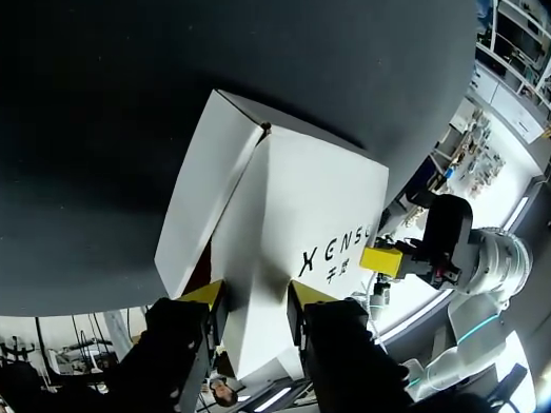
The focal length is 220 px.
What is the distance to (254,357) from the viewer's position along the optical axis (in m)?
0.117

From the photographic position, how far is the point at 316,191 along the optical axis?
11.5cm

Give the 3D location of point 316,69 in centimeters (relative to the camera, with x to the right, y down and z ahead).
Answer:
(2.7, -8.3, 11.6)

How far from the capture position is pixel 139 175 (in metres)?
0.100

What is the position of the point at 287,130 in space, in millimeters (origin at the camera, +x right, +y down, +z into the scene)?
(5, -31, 87)

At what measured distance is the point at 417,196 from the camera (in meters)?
2.902

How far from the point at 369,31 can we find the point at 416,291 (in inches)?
196.52

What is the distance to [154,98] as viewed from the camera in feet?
0.252

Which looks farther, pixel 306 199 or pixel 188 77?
pixel 306 199

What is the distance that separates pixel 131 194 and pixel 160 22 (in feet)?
0.292

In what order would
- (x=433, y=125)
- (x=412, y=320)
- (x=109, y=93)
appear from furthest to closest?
(x=412, y=320), (x=433, y=125), (x=109, y=93)

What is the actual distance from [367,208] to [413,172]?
49.5cm

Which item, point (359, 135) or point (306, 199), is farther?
point (359, 135)

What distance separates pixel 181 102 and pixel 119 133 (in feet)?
0.105

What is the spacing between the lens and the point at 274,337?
0.128 m

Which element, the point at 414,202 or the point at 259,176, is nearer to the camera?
the point at 259,176

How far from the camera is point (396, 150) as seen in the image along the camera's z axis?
0.313 meters

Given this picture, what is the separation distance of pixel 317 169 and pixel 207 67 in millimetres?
72

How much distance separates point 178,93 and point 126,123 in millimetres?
27

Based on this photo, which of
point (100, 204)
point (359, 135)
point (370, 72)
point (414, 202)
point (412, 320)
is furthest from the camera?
point (412, 320)

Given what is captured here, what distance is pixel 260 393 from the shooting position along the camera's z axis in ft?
13.633

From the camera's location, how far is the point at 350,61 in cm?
12.5

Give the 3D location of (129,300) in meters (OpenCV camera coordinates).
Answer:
(-0.149, 0.100, 0.179)
